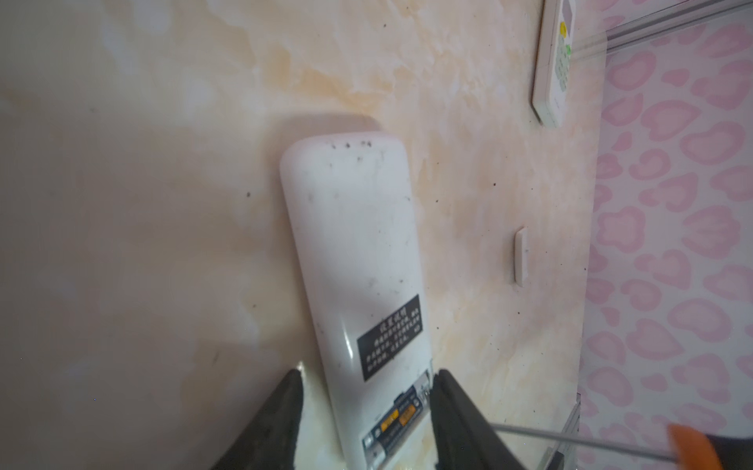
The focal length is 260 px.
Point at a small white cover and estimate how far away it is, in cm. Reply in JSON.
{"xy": [520, 256], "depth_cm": 24.3}
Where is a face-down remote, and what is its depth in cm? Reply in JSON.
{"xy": [354, 252], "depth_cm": 9.0}
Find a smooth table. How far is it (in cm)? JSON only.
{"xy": [162, 203], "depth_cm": 6.8}
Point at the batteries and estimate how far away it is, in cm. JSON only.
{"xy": [393, 418], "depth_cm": 10.8}
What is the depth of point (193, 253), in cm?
7.4
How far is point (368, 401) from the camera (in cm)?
9.8
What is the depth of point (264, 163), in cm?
8.6
